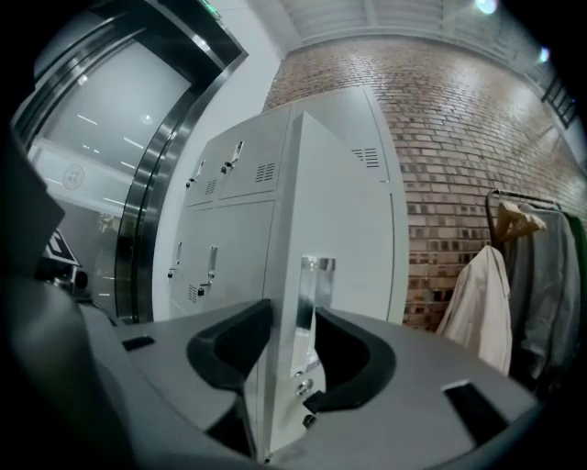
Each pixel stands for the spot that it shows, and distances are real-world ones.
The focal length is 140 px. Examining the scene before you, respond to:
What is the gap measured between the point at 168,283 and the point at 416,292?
123.9 centimetres

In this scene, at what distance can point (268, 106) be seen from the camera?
123.2cm

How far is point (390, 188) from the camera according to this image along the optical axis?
261mm

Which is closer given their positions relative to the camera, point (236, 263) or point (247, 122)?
point (236, 263)

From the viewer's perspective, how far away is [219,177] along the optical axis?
51.7cm

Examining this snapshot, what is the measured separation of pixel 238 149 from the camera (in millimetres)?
507

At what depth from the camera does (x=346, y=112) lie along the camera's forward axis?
0.343 meters

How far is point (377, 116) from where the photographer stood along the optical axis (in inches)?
11.78

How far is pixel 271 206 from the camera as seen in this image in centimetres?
37.3

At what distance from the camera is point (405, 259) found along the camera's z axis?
0.226m

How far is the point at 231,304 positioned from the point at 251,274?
12.3 centimetres

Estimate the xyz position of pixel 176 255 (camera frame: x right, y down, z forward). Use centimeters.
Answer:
(-57.5, 11.4, 55.8)

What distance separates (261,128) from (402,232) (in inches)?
23.53

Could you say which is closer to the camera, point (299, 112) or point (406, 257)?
point (406, 257)

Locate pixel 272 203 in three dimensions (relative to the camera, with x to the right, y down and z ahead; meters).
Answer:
(-0.057, -0.081, 0.374)

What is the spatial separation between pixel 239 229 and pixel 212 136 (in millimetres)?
833

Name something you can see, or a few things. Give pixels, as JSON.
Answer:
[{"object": "handle plate", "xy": [316, 276]}]

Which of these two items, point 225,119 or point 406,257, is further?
point 225,119
